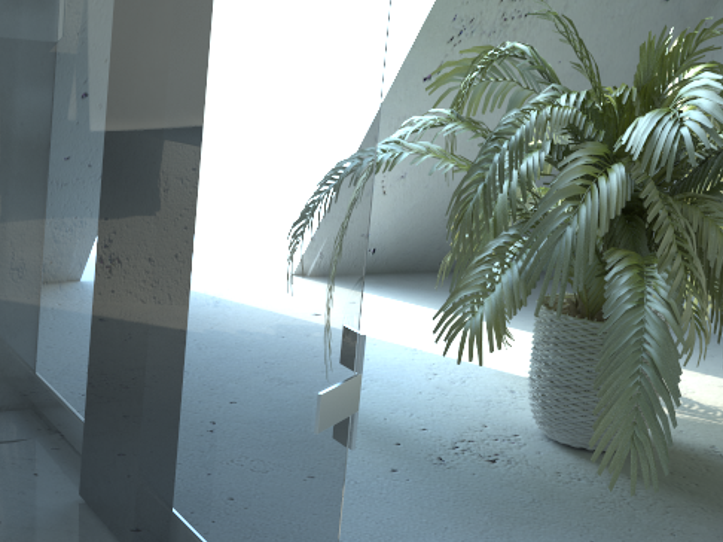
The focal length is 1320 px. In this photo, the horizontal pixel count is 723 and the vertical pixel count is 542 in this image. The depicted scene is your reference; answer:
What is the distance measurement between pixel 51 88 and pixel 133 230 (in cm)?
17

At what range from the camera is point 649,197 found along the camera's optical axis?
7.47 ft

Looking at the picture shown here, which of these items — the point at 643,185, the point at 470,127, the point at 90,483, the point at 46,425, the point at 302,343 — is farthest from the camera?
the point at 470,127

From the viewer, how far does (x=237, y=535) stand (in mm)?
1341

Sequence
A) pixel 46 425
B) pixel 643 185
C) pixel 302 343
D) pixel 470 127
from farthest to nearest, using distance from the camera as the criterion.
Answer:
pixel 470 127 > pixel 643 185 > pixel 302 343 > pixel 46 425

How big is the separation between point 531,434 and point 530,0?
1.28 m

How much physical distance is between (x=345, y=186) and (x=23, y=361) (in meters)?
0.53

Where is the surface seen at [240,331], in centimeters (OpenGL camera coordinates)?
(-12, -6, -127)

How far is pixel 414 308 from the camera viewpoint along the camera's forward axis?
12.4 feet

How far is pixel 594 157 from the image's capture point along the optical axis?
2392 millimetres

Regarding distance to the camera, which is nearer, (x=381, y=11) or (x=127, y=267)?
(x=127, y=267)

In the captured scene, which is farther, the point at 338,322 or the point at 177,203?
the point at 338,322

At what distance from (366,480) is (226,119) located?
1335 mm

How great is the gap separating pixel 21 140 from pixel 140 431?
31 centimetres

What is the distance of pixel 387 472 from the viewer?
245cm

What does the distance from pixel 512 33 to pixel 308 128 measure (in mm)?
2322

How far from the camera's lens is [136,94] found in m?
1.05

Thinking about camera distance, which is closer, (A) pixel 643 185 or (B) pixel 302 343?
(B) pixel 302 343

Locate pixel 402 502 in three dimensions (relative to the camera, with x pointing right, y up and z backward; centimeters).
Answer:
(7, -40, -232)

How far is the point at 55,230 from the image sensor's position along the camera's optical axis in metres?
0.99

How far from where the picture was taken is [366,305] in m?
3.75

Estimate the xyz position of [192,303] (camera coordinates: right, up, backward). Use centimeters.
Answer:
(-15, -3, -118)

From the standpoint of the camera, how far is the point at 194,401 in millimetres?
1217
